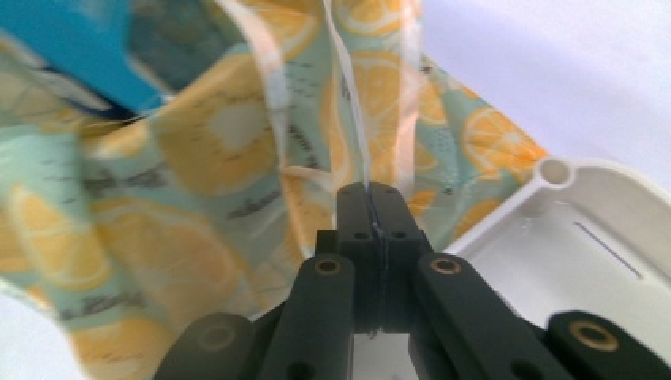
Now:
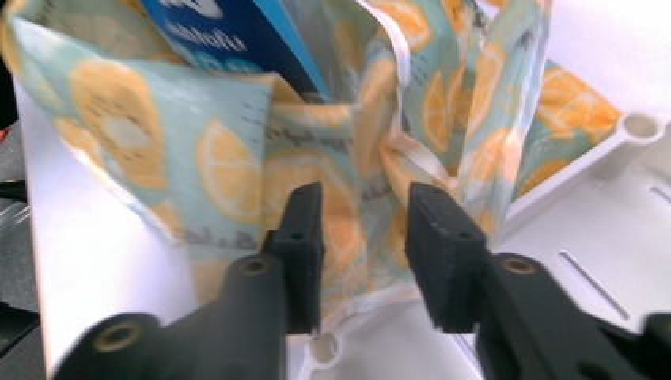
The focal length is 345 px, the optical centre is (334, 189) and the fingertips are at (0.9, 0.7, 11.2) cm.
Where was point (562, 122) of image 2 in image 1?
[489, 163]
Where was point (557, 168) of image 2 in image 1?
[489, 209]
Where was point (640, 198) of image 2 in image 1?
[564, 232]
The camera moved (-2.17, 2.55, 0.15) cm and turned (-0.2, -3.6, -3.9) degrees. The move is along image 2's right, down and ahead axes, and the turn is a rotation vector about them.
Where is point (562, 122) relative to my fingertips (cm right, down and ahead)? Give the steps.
In image 1: (489, 163)
Lens distortion: small
Without the rotation = (489, 163) rotated by (0.2, 3.6, 3.9) degrees = (517, 173)
Shift in y = 173 - 122 = 51 px
Pixels from centre = 173 - 189 = -16 px
Depth = (focal length * move down - pixels from centre * move ahead) / shift = (345 * 2.55 - (-16) * 0.15) / 51 = (879.75 - (-2.4)) / 51 = 882.15 / 51 = 17.3 cm
Right of the camera = (x - centre x) * depth / focal length = (562 - 334) * 17.3 / 345 = 11.4 cm
Down from the camera = (y - centre y) * depth / focal length = (122 - 189) * 17.3 / 345 = -3.4 cm
Offset = (right, down, depth) - fingertips = (11.4, -3.4, 17.3) - (0.9, 0.7, 11.2) = (10.5, -4.1, 6.1) cm
Is that point where the fingertips would close? no
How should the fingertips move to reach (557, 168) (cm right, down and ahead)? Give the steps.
In image 1: (489, 209)
Lens distortion: small
Without the rotation = (489, 209) rotated by (0.2, 3.6, 3.9) degrees = (514, 220)
Shift in y = 220 - 168 = 52 px
Pixels from centre = 220 - 189 = 31 px
Depth = (focal length * move down - pixels from centre * move ahead) / shift = (345 * 2.55 - 31 * 0.15) / 52 = (879.75 - 4.65) / 52 = 875.1 / 52 = 16.8 cm
Right of the camera = (x - centre x) * depth / focal length = (557 - 334) * 16.8 / 345 = 10.9 cm
Down from the camera = (y - centre y) * depth / focal length = (168 - 189) * 16.8 / 345 = -1.0 cm
Offset = (right, down, depth) - fingertips = (10.9, -1.0, 16.8) - (0.9, 0.7, 11.2) = (10.0, -1.7, 5.6) cm
Is that point where the fingertips would close? no
